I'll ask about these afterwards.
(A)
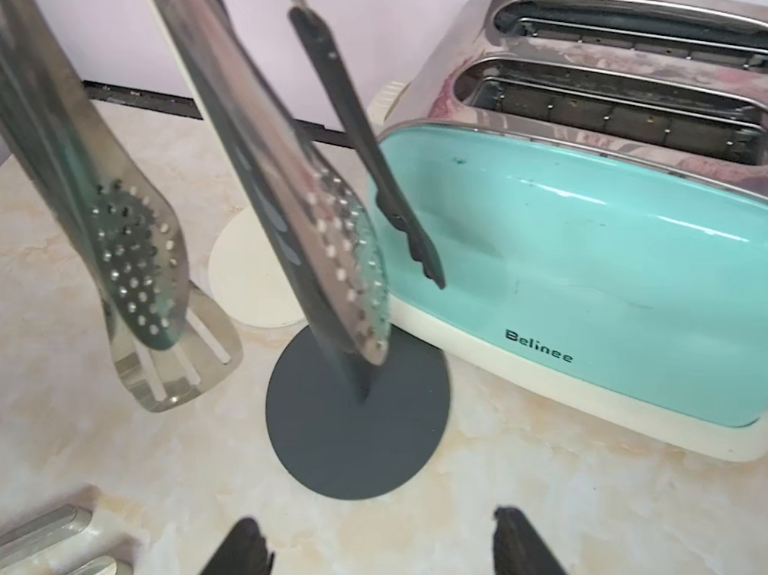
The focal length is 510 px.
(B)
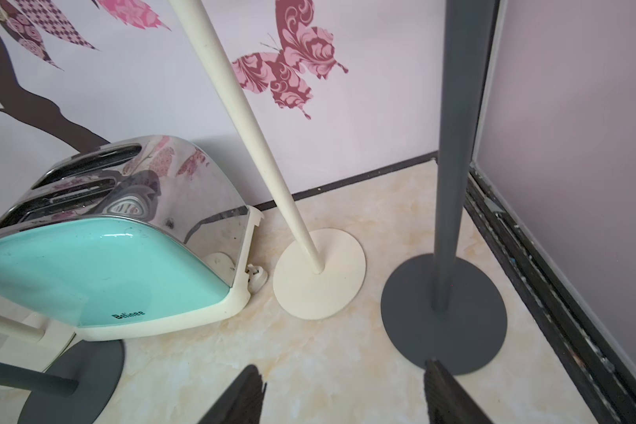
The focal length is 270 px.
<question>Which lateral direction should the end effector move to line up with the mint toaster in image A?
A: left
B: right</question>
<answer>B</answer>
